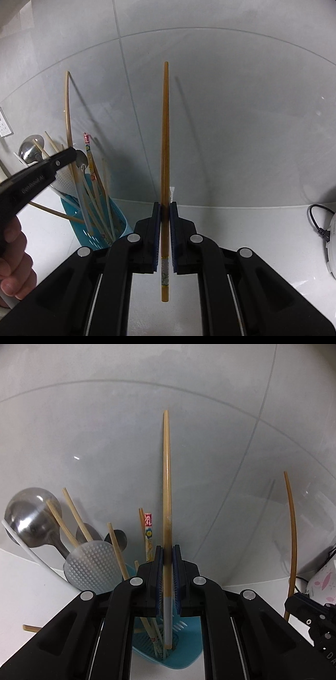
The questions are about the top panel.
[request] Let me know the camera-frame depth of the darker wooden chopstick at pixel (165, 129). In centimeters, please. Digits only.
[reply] 13.4
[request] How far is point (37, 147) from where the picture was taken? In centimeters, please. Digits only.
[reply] 20.9
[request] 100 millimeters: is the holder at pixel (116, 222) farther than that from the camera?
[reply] Yes
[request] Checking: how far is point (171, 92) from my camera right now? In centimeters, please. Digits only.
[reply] 18.0
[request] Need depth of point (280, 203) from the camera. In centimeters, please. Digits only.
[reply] 30.7
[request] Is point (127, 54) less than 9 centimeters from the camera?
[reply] No
